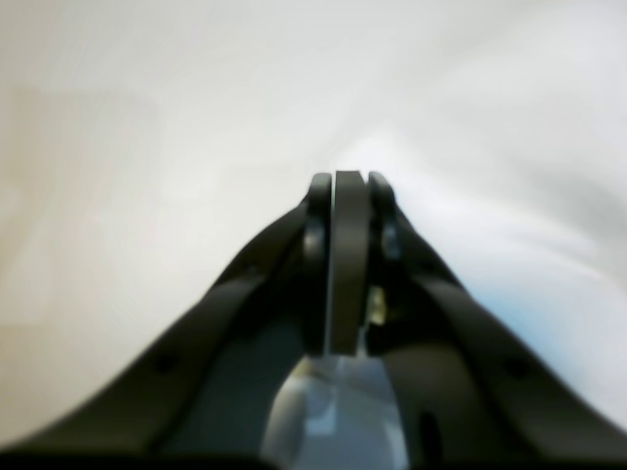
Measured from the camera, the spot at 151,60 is 14.2 centimeters away.
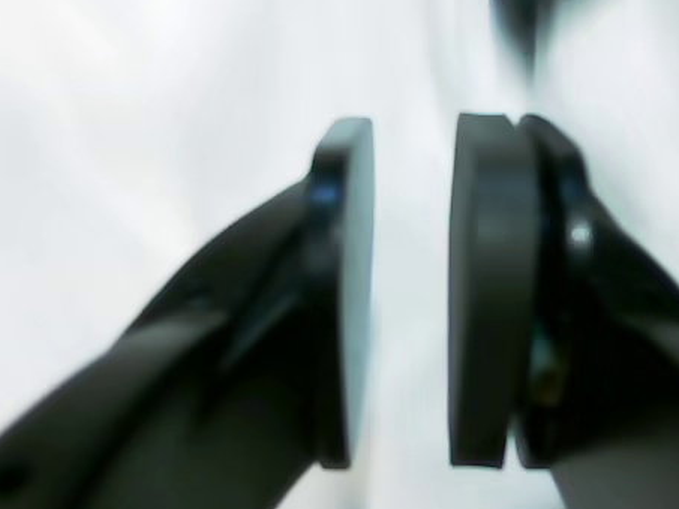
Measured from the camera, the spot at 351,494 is 18.7 centimeters away.
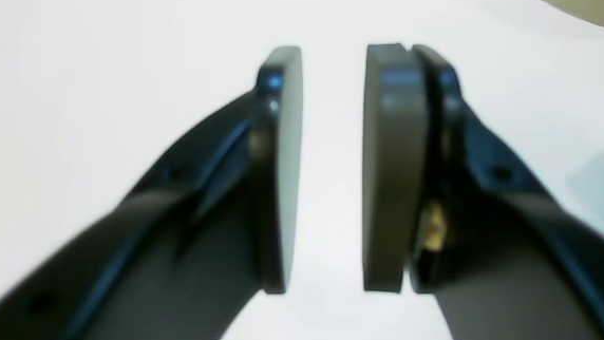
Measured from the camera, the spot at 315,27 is 28.3 centimeters away.
